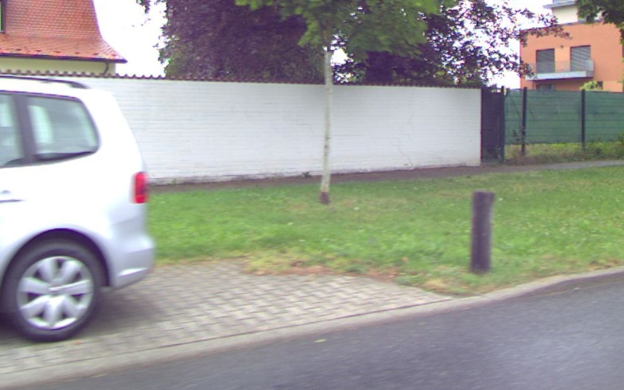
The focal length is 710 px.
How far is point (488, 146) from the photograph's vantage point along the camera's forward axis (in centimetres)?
1910

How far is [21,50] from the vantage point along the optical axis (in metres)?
24.5

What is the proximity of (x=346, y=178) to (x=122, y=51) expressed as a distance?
16.5 metres

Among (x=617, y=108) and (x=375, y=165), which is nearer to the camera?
(x=375, y=165)

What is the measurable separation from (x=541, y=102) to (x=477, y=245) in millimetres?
14511

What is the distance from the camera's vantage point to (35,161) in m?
4.49

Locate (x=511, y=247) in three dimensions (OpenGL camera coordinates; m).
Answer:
(1.96, -0.48, -7.33)

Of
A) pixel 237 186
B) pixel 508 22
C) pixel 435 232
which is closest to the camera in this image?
pixel 435 232

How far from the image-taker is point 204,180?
14030 millimetres

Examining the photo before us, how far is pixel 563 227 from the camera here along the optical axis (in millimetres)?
8378

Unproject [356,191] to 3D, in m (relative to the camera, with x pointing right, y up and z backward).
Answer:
(0.68, 0.07, -11.45)

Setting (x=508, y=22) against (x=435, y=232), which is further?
(x=508, y=22)

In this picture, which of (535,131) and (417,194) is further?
(535,131)

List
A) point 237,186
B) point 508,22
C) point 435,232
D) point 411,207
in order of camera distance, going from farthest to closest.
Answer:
point 508,22 > point 237,186 > point 411,207 > point 435,232

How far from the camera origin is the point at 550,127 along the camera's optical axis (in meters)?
20.2

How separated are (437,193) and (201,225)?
4484 mm

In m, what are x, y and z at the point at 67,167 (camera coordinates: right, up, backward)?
(-1.58, 0.17, -4.53)

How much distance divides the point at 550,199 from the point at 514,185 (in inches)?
66.3

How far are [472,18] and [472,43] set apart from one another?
729mm

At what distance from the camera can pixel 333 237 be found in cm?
781

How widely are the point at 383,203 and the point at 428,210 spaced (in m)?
0.94

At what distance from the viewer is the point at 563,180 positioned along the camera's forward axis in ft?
45.1

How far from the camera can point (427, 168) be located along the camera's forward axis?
1647 cm
